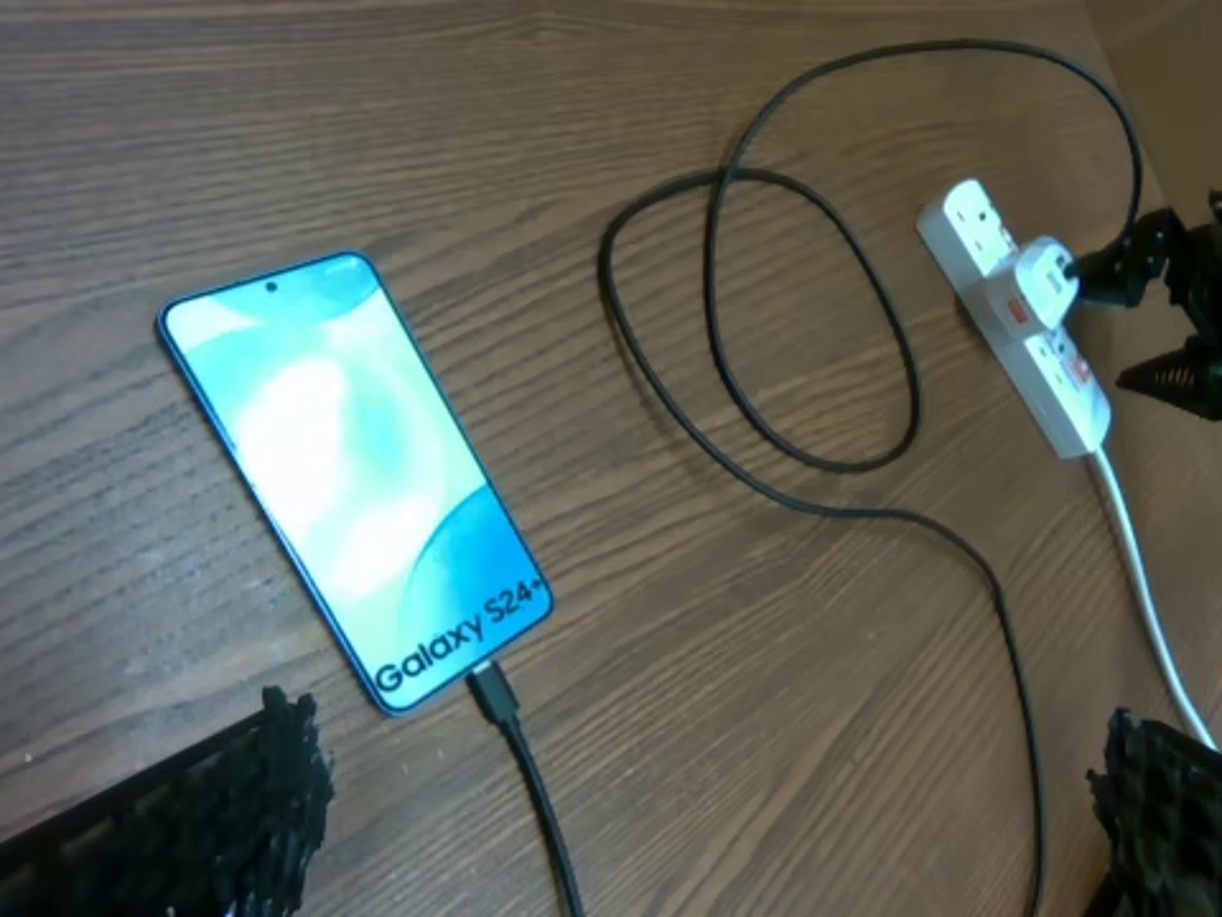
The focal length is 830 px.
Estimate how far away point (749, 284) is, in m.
0.442
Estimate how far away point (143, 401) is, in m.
0.265
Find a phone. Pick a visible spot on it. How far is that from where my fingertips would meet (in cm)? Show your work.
Where the fingertips would meet: at (711, 753), depth ~ 9.5 cm
Phone: at (296, 352), depth ~ 28.8 cm
Ahead = object depth - fingertip depth = 28.8 - 9.5 = 19.3 cm
Right of the fingertips ~ -14.7 cm
Down from the fingertips ~ -7.1 cm
Straight-line distance = sqrt(ahead**2 + right**2 + down**2) = sqrt(19.3**2 + (-14.7)**2 + (-7.1)**2) = 25.3 cm
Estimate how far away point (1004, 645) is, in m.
0.507
